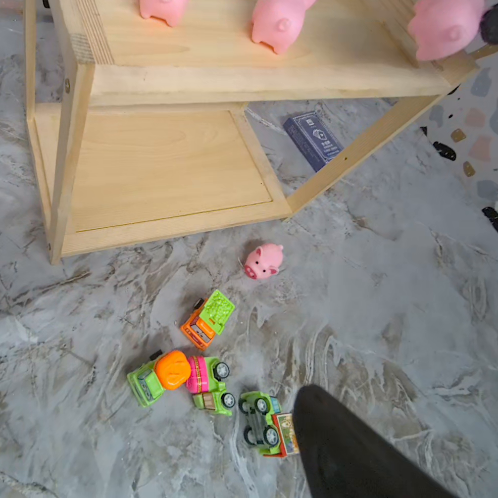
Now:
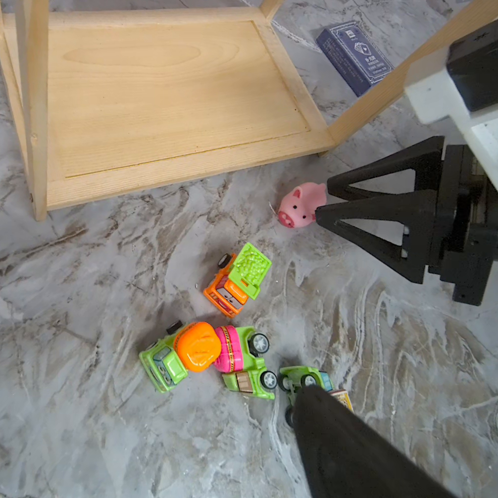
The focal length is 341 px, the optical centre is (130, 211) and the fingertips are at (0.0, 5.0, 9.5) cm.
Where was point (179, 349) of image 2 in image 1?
[158, 370]
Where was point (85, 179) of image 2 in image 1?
[92, 233]
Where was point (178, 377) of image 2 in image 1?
[156, 393]
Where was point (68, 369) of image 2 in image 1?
[70, 384]
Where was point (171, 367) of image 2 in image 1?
[151, 384]
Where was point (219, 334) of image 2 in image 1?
[190, 361]
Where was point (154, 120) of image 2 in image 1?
[147, 188]
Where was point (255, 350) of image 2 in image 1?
[218, 376]
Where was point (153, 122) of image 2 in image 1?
[146, 190]
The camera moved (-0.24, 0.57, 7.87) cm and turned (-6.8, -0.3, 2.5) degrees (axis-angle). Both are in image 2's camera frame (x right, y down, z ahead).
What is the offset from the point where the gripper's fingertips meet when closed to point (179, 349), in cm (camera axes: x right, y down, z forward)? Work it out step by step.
Match in image 1: (158, 370)
Lens distortion: small, but non-square pixels can throw off triangulation
Estimated depth ≈ 22.4 cm
Right of the camera ≈ 3.2 cm
Down from the camera ≈ 8.5 cm
From the fingertips = (right, down, depth) - fingertips = (3.2, 8.5, 22.4) - (0.0, 5.0, 9.5) = (3.2, 3.5, 12.9) cm
Between the fingers? no
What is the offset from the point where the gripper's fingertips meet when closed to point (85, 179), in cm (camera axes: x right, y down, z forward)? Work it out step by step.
Match in image 1: (92, 233)
Lens distortion: small, but non-square pixels can throw off triangulation
Estimated depth ≈ 26.6 cm
Right of the camera = (x - centre x) · depth / focal length = (85 - 130) · 26.6 / 341 = -3.5 cm
Down from the camera = (y - centre y) · depth / focal length = (179 - 211) · 26.6 / 341 = -2.5 cm
From the fingertips = (right, down, depth) - fingertips = (-3.5, -2.5, 26.6) - (0.0, 5.0, 9.5) = (-3.5, -7.5, 17.1) cm
Between the fingers? no
